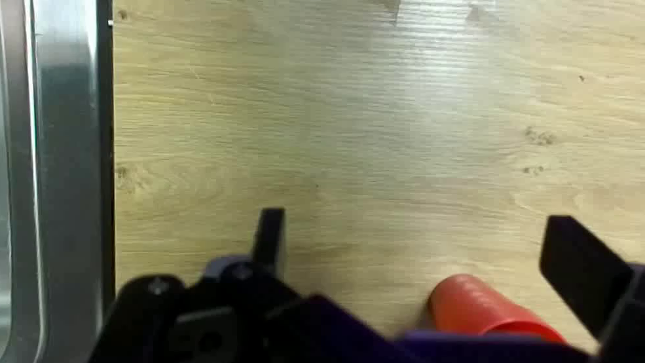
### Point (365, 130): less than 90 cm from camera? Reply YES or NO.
YES.

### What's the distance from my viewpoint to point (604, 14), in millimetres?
376 mm.

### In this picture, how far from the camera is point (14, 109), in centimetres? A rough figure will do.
37 cm.

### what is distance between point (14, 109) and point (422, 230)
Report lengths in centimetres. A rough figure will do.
34 cm.

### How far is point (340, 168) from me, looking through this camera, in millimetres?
386 mm.

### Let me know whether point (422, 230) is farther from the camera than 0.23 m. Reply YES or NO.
YES.

